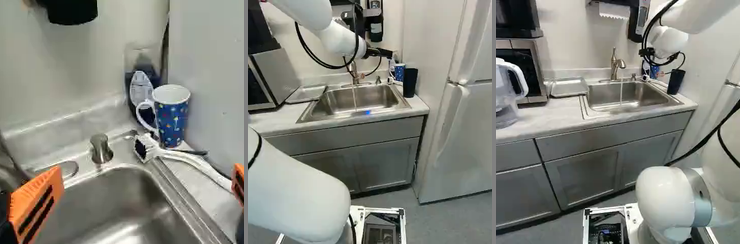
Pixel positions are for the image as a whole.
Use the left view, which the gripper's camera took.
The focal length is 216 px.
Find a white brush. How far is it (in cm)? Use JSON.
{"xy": [187, 157], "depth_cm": 50.5}
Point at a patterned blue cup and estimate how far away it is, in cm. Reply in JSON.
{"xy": [171, 119], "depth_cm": 50.1}
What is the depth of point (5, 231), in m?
0.111
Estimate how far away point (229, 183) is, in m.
0.446
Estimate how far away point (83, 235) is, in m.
0.548
